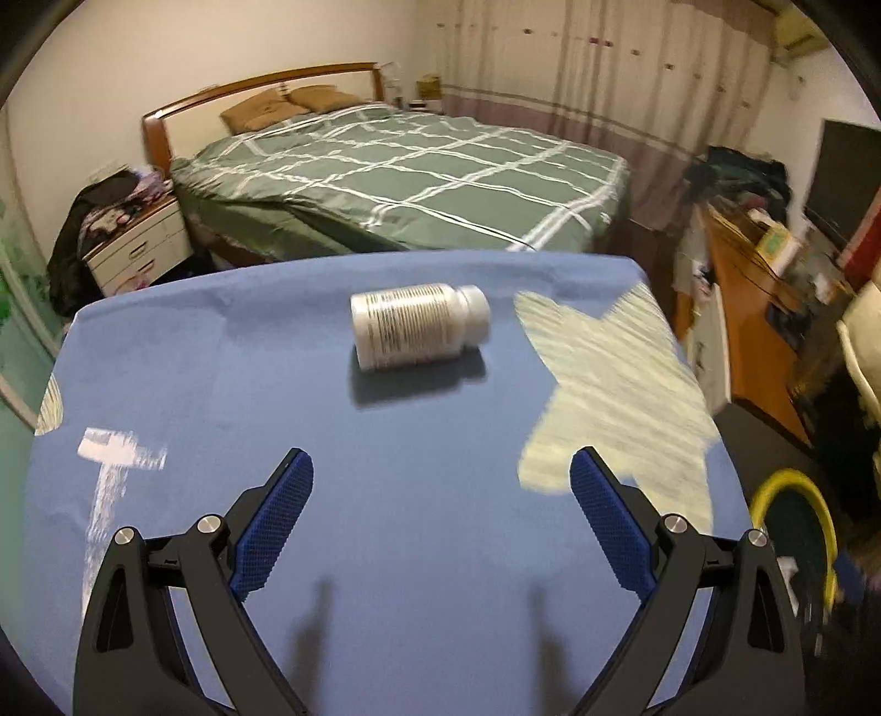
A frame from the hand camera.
The breadth of the white pill bottle is about 5cm.
The 3D distance between the white pill bottle seen at x=419, y=326 and the green checked bed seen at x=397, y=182 comes to 91cm.
Out of the white pill bottle and the green checked bed, closest to the camera is the white pill bottle.
